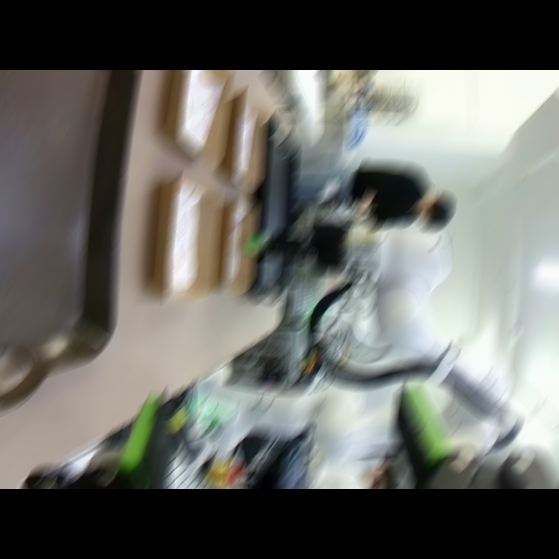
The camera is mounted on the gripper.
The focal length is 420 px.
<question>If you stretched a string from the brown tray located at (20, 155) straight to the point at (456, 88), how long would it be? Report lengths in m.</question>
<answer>4.8</answer>
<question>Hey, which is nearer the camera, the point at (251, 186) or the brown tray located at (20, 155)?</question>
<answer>brown tray located at (20, 155)</answer>
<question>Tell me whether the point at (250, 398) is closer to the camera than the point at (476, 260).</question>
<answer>yes</answer>
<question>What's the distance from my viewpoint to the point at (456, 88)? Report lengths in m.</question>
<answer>4.1</answer>
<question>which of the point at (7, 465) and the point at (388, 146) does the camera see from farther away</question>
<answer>point at (388, 146)</answer>
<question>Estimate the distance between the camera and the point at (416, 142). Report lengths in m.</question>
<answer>4.3</answer>
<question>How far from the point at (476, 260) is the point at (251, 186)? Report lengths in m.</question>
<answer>4.5</answer>
